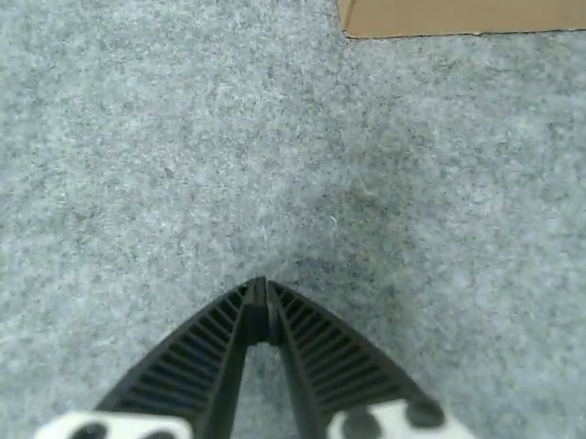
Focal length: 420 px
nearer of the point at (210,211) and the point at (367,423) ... the point at (367,423)
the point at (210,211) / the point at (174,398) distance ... 6.1 cm
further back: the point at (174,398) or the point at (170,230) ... the point at (170,230)
